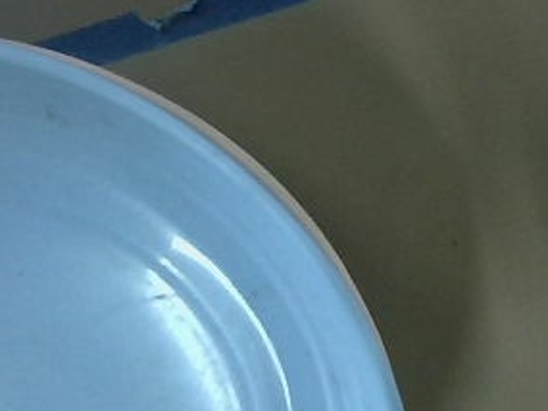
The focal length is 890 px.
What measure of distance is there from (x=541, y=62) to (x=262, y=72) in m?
0.07

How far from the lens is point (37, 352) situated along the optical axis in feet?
0.77

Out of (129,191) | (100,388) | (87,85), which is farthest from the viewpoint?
(100,388)

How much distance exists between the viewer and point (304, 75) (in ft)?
0.72

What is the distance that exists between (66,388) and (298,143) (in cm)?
8.8

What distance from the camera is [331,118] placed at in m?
0.22

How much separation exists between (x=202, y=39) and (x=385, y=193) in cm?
5.8

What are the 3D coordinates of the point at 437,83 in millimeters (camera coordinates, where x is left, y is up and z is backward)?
(-40, 30, -216)

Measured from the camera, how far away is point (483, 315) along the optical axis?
0.23 meters

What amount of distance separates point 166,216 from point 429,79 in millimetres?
71

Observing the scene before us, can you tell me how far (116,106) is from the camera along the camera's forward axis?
0.642ft

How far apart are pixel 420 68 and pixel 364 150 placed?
0.02 meters

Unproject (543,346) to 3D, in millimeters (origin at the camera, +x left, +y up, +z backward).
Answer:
(-70, -37, -227)

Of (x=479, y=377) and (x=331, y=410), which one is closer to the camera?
(x=331, y=410)

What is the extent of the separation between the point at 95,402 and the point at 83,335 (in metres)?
0.02

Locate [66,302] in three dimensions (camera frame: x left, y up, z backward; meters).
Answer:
(0.052, -0.025, -0.229)

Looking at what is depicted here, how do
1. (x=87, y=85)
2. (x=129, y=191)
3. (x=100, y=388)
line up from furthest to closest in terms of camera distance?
(x=100, y=388), (x=129, y=191), (x=87, y=85)

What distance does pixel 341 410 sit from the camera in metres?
0.21

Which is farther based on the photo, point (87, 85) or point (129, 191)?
point (129, 191)

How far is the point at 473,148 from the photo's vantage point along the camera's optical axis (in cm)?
21.9

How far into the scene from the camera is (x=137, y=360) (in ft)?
0.76

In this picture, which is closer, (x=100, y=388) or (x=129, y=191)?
(x=129, y=191)

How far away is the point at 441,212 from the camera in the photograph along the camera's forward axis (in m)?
0.22
